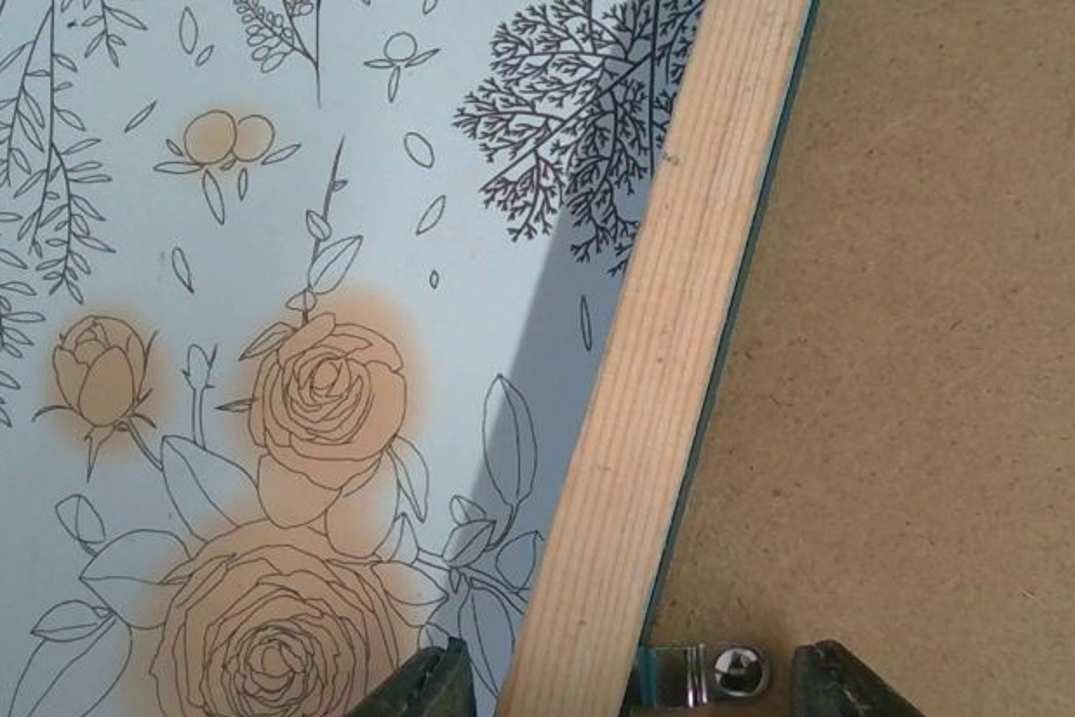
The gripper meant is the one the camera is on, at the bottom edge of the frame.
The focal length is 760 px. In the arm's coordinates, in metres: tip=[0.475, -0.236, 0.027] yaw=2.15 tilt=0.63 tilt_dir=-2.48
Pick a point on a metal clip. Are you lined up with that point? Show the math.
Metal clip: pixel (682, 677)
Spot straight below the gripper: (631, 687)
Gap right in the picture: about 0.006 m
Gap up in the picture: about 0.001 m
Picture right, in the arm's axes = (cos(yaw), sin(yaw)) = (cos(2.15), sin(2.15)) = (-0.547, 0.837)
Picture up, in the arm's axes = (-sin(yaw), cos(yaw)) = (-0.837, -0.547)
Move = gap right * picture right + gap up * picture up = 0.006 * (-0.547, 0.837) + 0.001 * (-0.837, -0.547) = (-0.004, 0.004) m
Target = tip + move = (0.475, -0.236) + (-0.004, 0.004) = (0.471, -0.232) m
Length of the move = sqrt((-0.004)^2 + 0.004^2) = 0.006 m
Lined up (within 0.02 m)? 0.006 < 0.02, so yes
